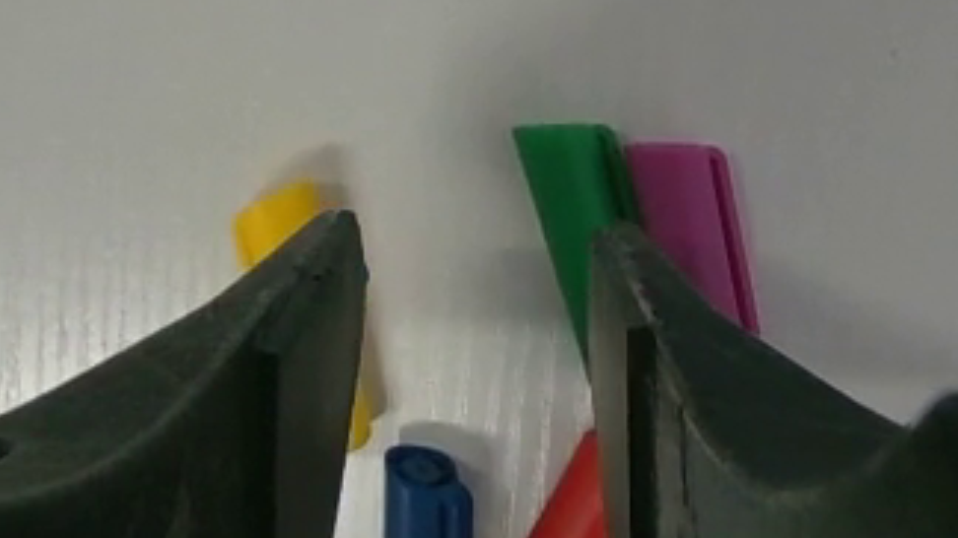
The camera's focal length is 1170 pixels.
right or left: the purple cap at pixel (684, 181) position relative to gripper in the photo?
right
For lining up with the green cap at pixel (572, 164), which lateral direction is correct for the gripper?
right
